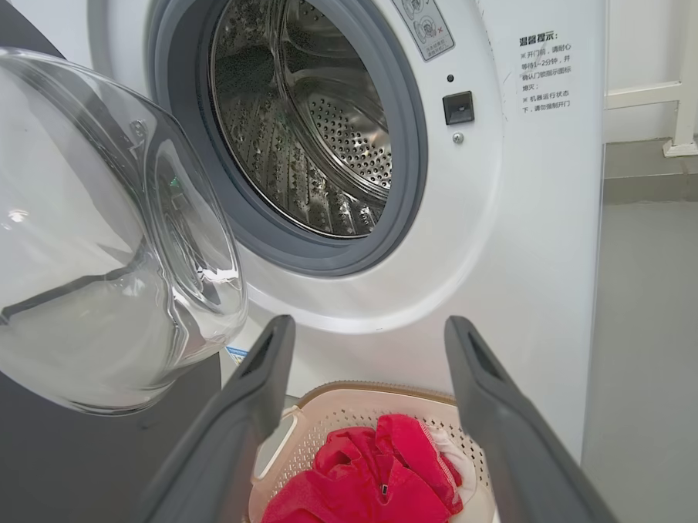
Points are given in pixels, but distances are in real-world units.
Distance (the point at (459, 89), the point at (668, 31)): 87.0 centimeters
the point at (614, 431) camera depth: 47.8 centimeters
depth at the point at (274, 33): 59.0 centimeters
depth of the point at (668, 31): 77.8 centimeters
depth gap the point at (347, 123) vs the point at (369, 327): 20.8 centimeters
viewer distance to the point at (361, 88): 61.7 centimeters
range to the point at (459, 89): 27.7 centimeters
